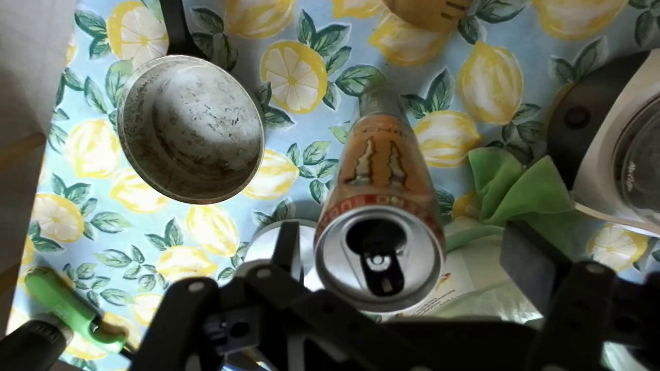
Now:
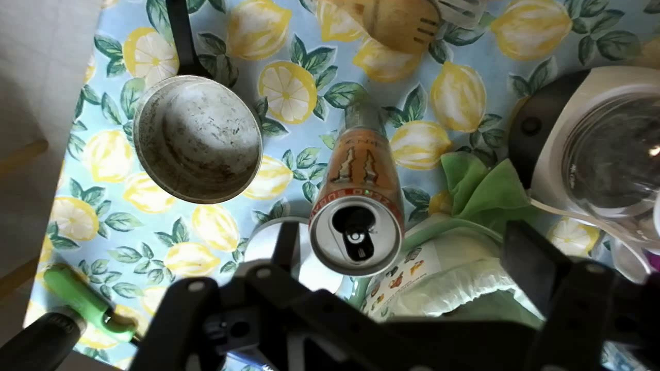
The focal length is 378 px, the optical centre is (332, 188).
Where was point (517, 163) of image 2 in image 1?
[558, 160]
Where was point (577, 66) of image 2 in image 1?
[633, 47]
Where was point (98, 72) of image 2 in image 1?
[80, 53]
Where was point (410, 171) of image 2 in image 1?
[433, 169]
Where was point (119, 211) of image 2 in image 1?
[106, 210]
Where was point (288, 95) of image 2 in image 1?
[294, 80]
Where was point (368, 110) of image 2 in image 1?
[387, 97]
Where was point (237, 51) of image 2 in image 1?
[237, 29]
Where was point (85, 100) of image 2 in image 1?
[66, 85]
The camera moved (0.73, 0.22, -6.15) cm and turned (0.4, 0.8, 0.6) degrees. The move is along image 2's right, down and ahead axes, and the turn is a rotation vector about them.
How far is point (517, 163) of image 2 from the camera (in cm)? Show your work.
Same point in image 1: (558, 160)
Lens distortion: small
Without the rotation = (558, 160) rotated by (-0.4, -0.8, -0.6) degrees = (550, 161)
Disparity in x = 550 − 517 = 33 px
Pixels from centre = 550 − 332 = 218 px
Depth = (focal length × move right − pixels from centre × move ahead) / disparity = (378 × 0.73 − 218 × (-6.15)) / 33 = (275.94 − (-1340.7)) / 33 = 1616.64 / 33 = 49.0 cm
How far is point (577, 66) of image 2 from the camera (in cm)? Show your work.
Same point in image 1: (633, 47)
Lens distortion: small
Without the rotation = (633, 47) rotated by (-0.4, -0.8, -0.6) degrees = (622, 48)
Disparity in x = 622 − 577 = 45 px
Pixels from centre = 622 − 332 = 290 px
Depth = (focal length × move right − pixels from centre × move ahead) / disparity = (378 × 0.73 − 290 × (-6.15)) / 45 = (275.94 − (-1783.5)) / 45 = 2059.44 / 45 = 45.8 cm
